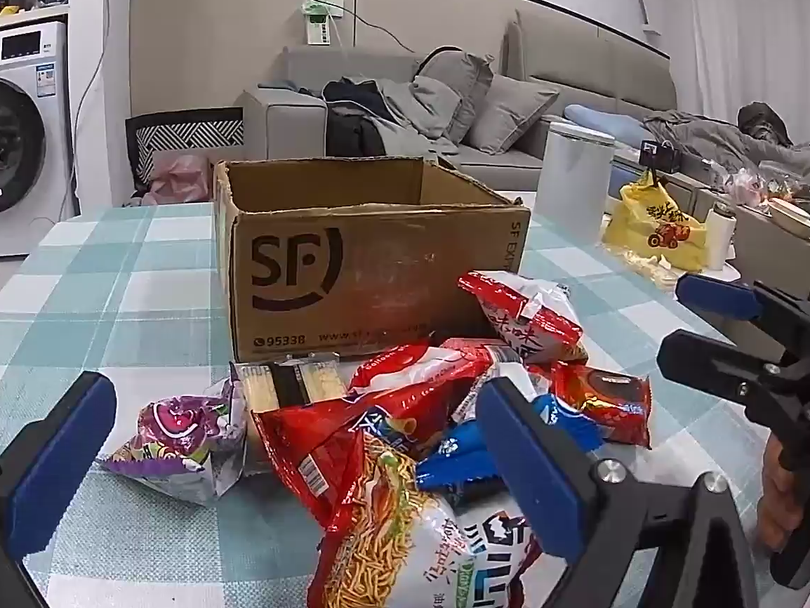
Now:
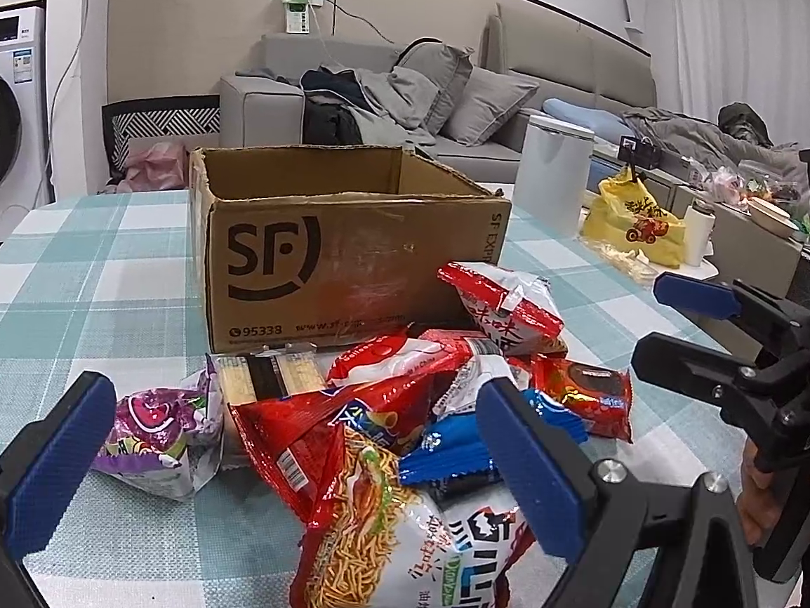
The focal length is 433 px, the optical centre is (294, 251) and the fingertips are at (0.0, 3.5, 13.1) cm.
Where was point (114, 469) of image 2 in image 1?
[138, 473]
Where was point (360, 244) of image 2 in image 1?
[382, 255]
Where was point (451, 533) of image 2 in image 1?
[466, 537]
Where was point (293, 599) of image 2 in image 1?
[310, 601]
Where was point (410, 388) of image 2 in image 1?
[429, 395]
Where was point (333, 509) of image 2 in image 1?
[351, 513]
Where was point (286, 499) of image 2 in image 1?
[307, 504]
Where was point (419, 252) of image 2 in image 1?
[440, 261]
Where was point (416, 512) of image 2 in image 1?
[432, 516]
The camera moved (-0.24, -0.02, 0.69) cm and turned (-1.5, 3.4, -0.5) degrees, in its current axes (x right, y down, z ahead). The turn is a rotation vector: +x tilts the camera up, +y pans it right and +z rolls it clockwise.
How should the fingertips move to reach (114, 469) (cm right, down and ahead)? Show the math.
In image 1: (138, 473)
Lens distortion: too large to triangulate
Depth by eye ≈ 20.4 cm
Right of the camera ≈ -10.0 cm
Down from the camera ≈ 12.1 cm
Offset = (right, down, depth) - fingertips = (-10.0, 12.1, 20.4) - (0.0, 3.5, 13.1) = (-10.0, 8.6, 7.3) cm
Between the fingers? no
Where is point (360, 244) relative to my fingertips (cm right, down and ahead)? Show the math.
In image 1: (382, 255)
Lens distortion: small
Without the rotation = (382, 255) rotated by (1.5, -3.4, 0.5) degrees = (356, 244)
Shift in x = 356 - 360 = -4 px, too small to triangulate
Depth by eye ≈ 34.3 cm
Right of the camera = (x - centre x) · depth / focal length = (360 - 294) · 34.3 / 433 = 5.2 cm
Down from the camera = (y - centre y) · depth / focal length = (244 - 251) · 34.3 / 433 = -0.6 cm
Offset = (right, down, depth) - fingertips = (5.2, -0.6, 34.3) - (0.0, 3.5, 13.1) = (5.2, -4.1, 21.2) cm
Between the fingers? no
